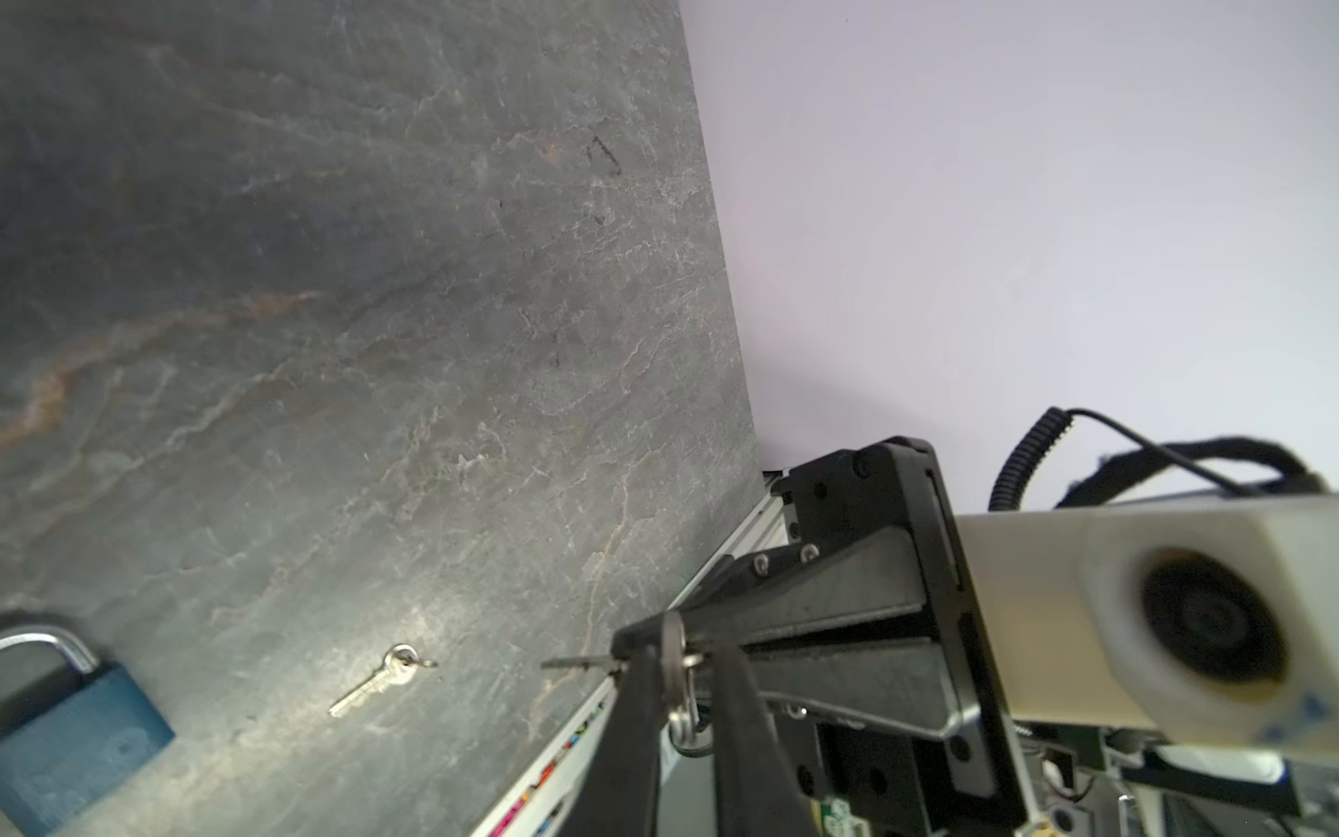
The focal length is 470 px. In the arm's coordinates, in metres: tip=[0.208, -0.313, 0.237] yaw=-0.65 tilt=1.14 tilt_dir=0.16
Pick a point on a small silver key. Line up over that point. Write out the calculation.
Small silver key: at (678, 674)
Going straight down, the gripper lands at: (258, 610)
Error right in the picture ≈ 0.003 m
Error up in the picture ≈ 0.001 m
Picture right, in the arm's axes = (cos(yaw), sin(yaw)) = (cos(-0.65), sin(-0.65)) = (0.796, -0.605)
Picture up, in the arm's axes = (-sin(yaw), cos(yaw)) = (0.605, 0.796)
Move = error right × picture right + error up × picture up = 0.003 × (0.796, -0.605) + 0.001 × (0.605, 0.796) = (0.003, -0.001) m
Target = tip + move = (0.208, -0.313) + (0.003, -0.001) = (0.211, -0.314) m
Distance to move = √(0.003² + (-0.001)²) = 0.003 m
Already lined up (within 0.02 m)? 0.003 < 0.02, so yes
